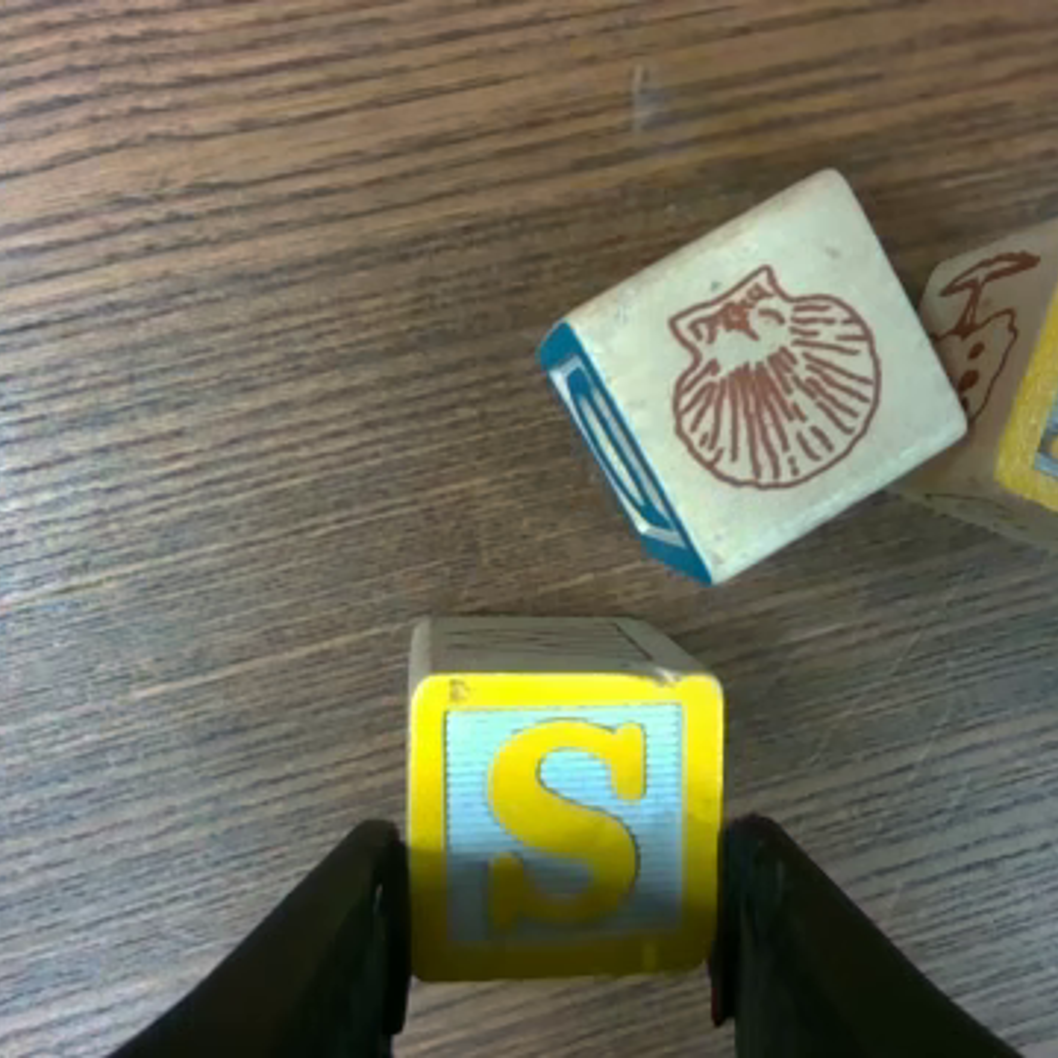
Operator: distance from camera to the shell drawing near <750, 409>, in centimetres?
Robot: It's about 9.0 centimetres away.
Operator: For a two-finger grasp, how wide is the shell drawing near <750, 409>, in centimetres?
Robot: Looks like 2.1 centimetres.
